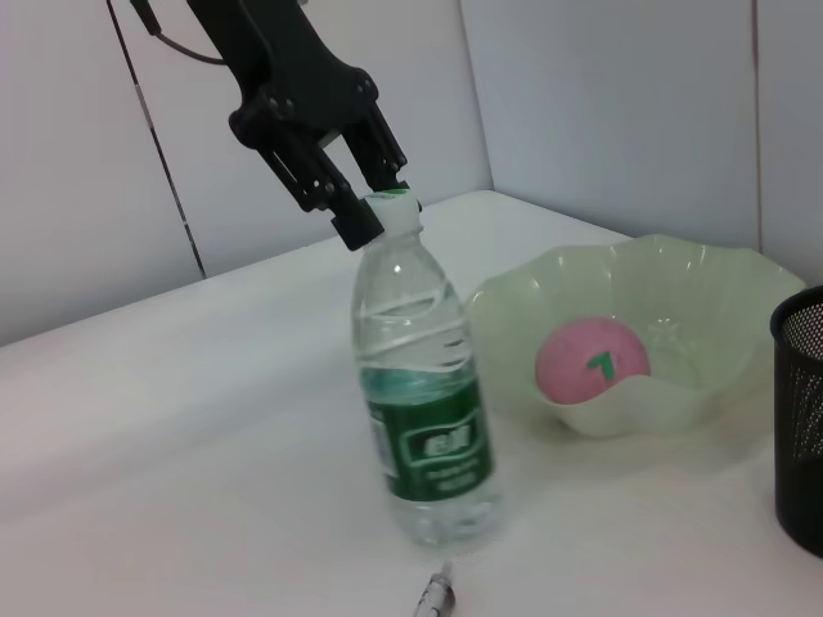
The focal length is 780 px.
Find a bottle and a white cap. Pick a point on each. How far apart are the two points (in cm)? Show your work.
Bottle: pixel (413, 341), depth ≈ 35.7 cm
White cap: pixel (395, 206), depth ≈ 35.2 cm
Gap across the image ≈ 6.2 cm
Depth gap = 35.7 - 35.2 = 0.5 cm
Straight-line distance = sqrt(gap across the image^2 + depth gap^2) = sqrt(6.2^2 + 0.5^2) = 6.2 cm
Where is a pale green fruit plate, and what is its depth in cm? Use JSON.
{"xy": [698, 302], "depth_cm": 54.5}
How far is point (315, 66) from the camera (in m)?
0.348
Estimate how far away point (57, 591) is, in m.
0.437
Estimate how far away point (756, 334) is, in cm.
49.1
